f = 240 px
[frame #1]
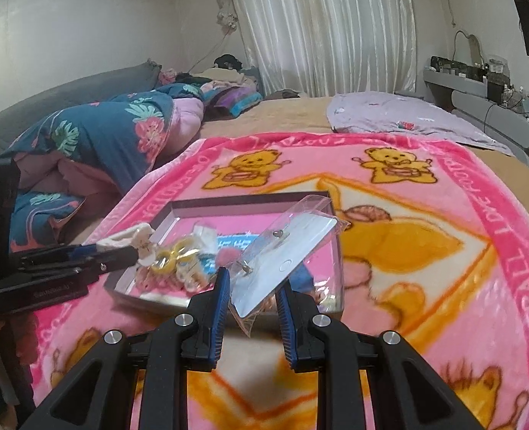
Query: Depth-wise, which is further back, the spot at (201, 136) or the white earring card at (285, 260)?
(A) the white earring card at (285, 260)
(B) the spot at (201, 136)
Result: (B)
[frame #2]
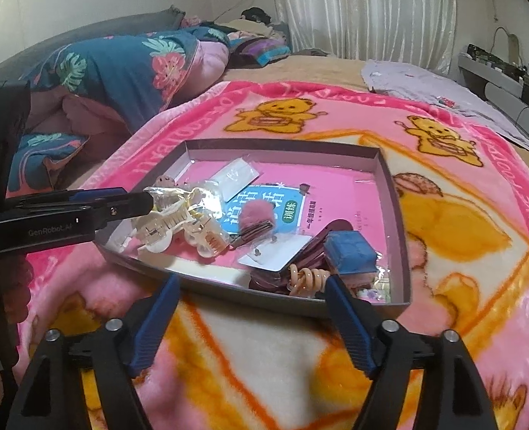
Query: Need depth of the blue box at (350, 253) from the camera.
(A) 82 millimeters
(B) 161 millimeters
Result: (B)
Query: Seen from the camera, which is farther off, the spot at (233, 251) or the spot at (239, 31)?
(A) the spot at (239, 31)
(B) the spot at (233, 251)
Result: (A)
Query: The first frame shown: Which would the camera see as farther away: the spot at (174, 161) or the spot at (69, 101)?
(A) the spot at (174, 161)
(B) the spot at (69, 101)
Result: (B)
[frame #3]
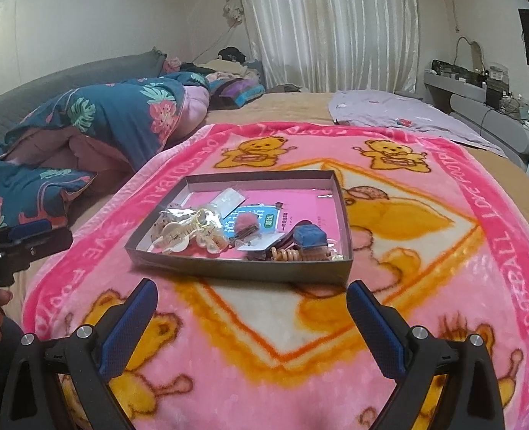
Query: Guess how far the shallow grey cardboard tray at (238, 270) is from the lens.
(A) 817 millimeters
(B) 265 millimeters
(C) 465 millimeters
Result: (B)
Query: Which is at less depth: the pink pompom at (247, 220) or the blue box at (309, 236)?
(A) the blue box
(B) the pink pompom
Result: (A)
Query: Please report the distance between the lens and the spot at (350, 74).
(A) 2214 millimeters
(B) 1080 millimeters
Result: (A)
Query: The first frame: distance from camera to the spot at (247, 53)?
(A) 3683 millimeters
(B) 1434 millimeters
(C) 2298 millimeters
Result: (C)
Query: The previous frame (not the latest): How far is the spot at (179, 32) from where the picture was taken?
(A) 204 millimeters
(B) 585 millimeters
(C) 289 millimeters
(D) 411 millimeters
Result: (B)
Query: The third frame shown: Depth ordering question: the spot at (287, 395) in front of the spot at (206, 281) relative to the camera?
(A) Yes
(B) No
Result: (A)
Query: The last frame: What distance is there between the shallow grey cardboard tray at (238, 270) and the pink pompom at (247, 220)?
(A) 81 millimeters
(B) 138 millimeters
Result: (A)
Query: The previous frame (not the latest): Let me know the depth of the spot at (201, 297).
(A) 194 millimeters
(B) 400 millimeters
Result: (A)
